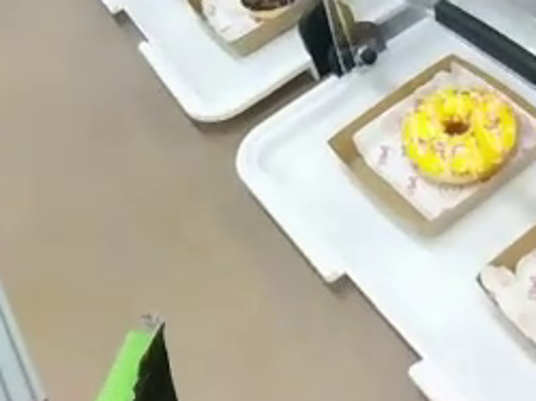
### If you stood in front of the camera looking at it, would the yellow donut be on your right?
no

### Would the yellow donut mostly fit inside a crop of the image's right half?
yes

